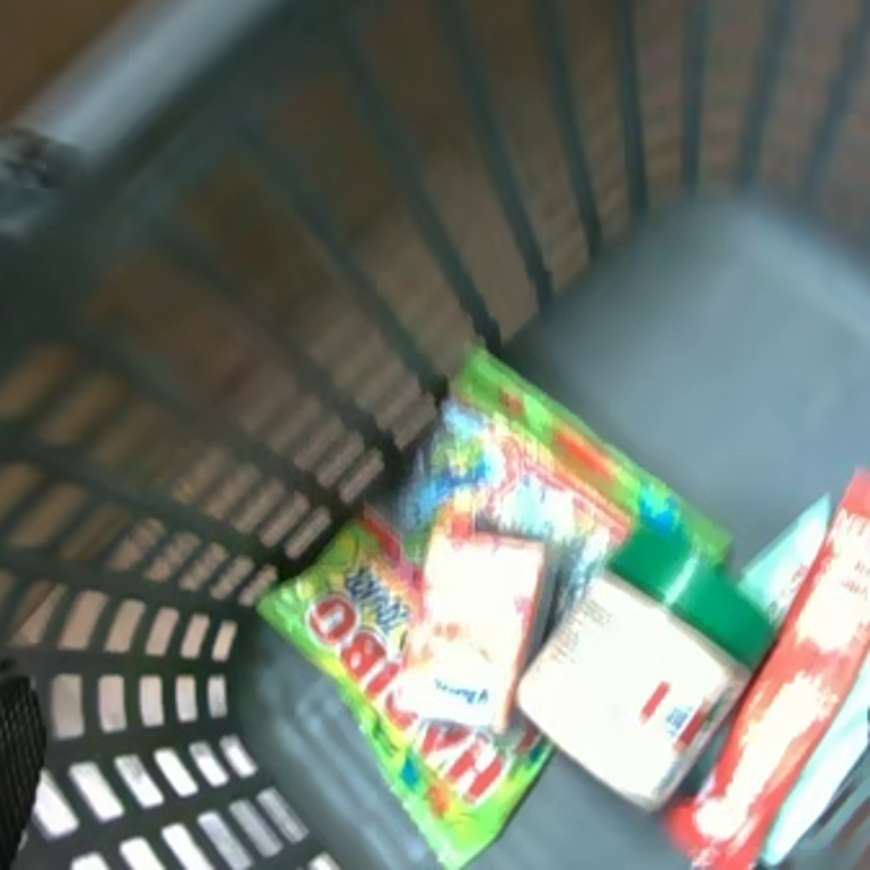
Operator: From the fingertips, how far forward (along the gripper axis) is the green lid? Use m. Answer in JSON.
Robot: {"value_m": 0.184}
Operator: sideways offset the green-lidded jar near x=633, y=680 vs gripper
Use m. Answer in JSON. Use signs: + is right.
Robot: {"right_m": 0.060}
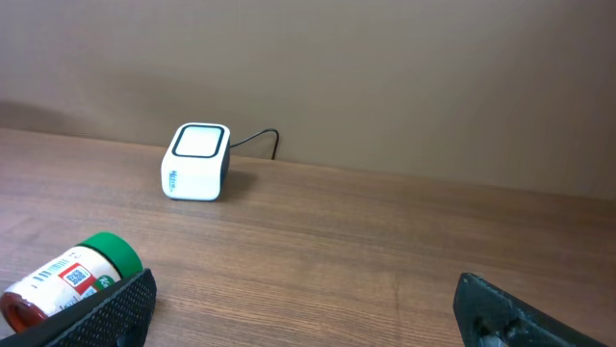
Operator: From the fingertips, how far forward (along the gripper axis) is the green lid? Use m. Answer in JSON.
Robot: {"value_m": 0.161}
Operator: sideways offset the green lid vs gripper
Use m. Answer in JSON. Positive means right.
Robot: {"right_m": -0.185}
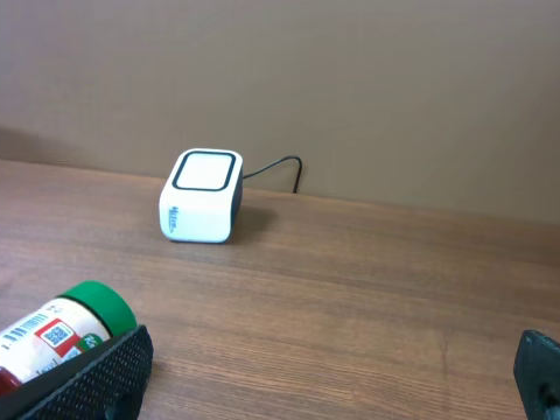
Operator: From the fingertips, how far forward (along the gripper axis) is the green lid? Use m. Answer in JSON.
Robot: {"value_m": 0.161}
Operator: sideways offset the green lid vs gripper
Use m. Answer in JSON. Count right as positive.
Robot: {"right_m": -0.185}
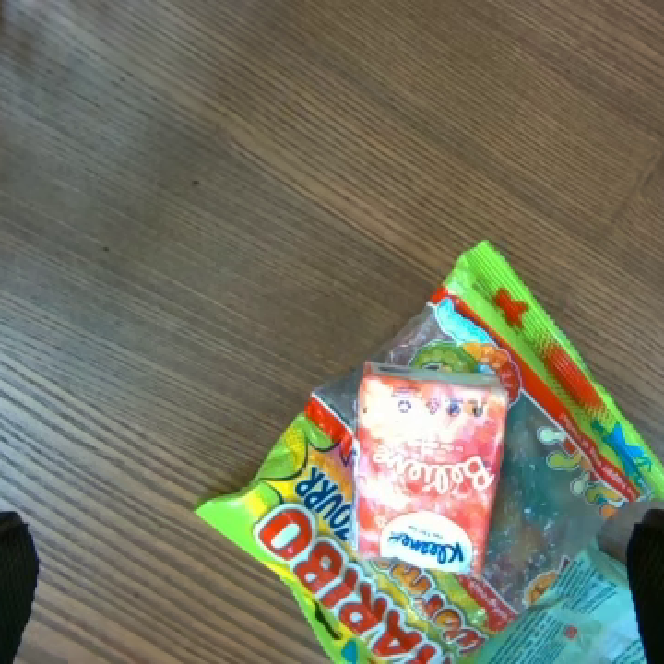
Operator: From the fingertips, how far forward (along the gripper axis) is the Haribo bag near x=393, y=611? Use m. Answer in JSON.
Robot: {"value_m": 0.102}
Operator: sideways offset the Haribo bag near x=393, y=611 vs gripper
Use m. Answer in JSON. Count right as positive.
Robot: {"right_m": 0.025}
